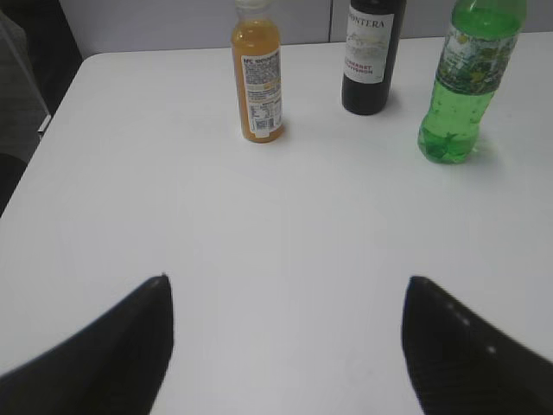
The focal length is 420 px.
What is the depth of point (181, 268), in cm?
41.0
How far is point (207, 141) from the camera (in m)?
0.539
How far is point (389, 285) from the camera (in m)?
0.396
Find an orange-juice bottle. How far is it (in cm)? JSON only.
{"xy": [256, 39], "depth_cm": 44.0}
